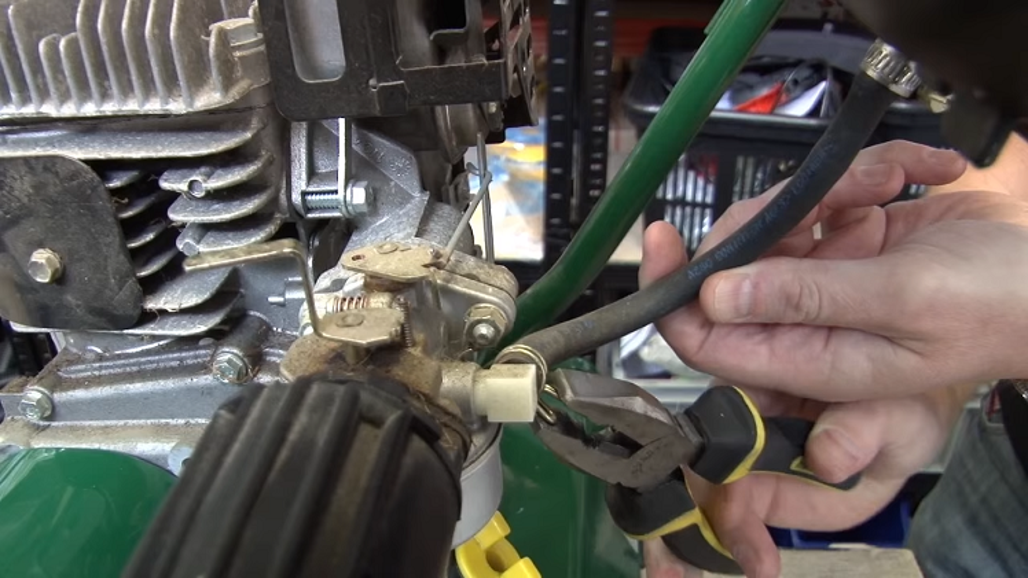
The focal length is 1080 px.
Input: What's the minimum gripper opening that fits around the metal fastener at pixel (341,199)?
Output: approx. 11mm
Input: I'm wondering whether the white plastic fitting is less wide than 9.2mm.
Output: no
Input: how wide the pliers is?
Output: approx. 64mm
Input: From the image, estimate how long the hose clamp at pixel (891,69) really is.
Output: approx. 21mm
Input: Please tell me the depth of the pliers as seen from the camera.
Output: approx. 438mm
